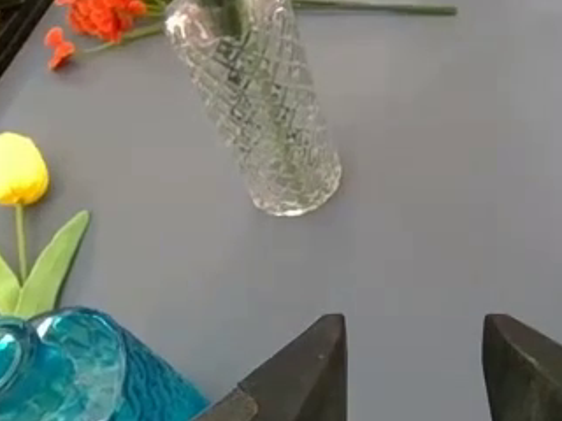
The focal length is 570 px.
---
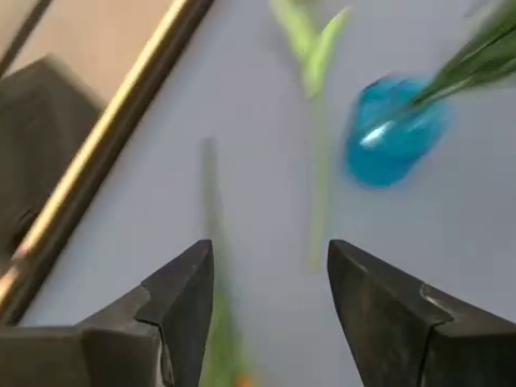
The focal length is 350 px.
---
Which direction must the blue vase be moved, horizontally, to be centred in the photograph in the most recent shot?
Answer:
Left
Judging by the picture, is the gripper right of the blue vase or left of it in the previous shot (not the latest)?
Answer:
Right
